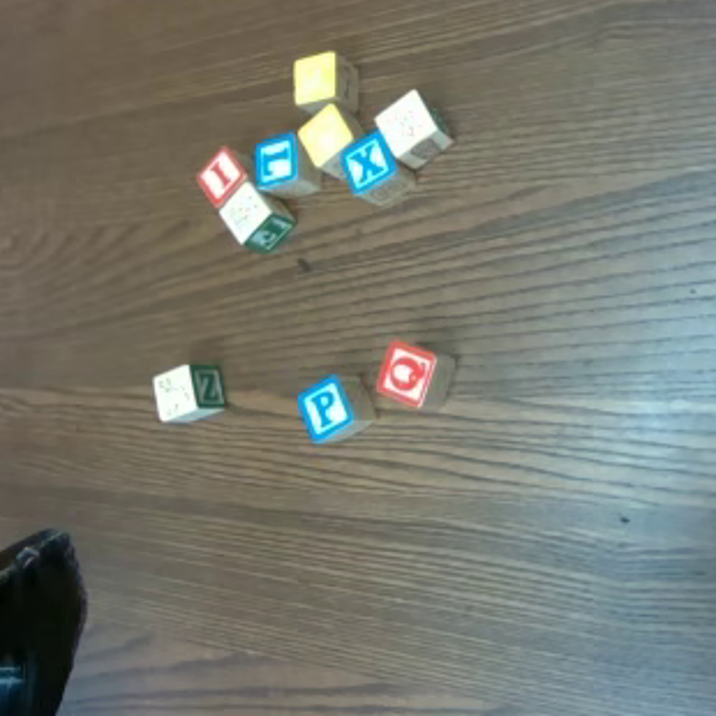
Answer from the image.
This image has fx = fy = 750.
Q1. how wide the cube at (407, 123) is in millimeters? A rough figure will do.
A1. 33 mm

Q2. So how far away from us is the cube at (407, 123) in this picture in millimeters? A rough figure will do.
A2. 431 mm

